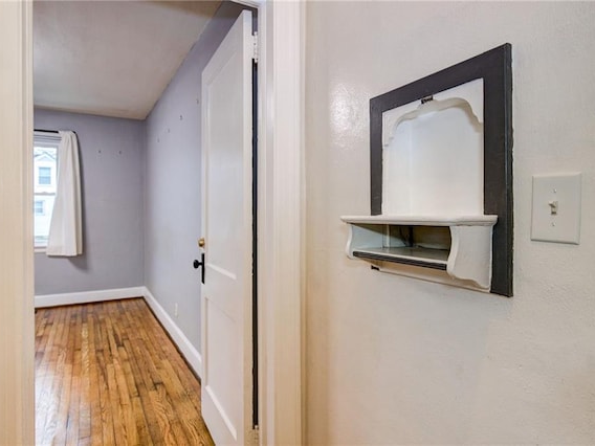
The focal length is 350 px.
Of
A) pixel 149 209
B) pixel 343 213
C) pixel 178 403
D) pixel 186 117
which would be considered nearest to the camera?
pixel 343 213

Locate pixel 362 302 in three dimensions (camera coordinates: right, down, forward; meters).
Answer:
(0.19, 0.23, 1.03)

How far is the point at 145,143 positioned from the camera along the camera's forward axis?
4734 millimetres

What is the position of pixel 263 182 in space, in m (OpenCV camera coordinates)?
(-0.13, -0.15, 1.31)

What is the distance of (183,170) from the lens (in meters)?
3.02

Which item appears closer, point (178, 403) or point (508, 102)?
point (508, 102)

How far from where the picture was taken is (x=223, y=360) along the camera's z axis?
1744 millimetres

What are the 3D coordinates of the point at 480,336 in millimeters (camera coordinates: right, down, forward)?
(370, 230, 720)

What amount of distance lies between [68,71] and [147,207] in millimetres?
1931

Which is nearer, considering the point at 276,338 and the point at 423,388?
the point at 423,388

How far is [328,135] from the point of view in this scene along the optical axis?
117cm

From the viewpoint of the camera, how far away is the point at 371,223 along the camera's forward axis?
2.89 feet

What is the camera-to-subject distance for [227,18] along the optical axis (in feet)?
6.85

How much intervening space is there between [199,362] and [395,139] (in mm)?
2335

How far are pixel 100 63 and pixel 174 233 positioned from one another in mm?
1600

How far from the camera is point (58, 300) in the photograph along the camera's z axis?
4387 millimetres

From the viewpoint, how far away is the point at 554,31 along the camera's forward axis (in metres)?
0.61

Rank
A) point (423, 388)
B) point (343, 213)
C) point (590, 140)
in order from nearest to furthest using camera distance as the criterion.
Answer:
1. point (590, 140)
2. point (423, 388)
3. point (343, 213)

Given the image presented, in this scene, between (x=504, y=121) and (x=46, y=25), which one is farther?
(x=46, y=25)

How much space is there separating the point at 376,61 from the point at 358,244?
0.51m

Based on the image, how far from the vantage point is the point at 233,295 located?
1.57 meters

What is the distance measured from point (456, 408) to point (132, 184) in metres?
4.89

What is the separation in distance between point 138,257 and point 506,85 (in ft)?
16.4
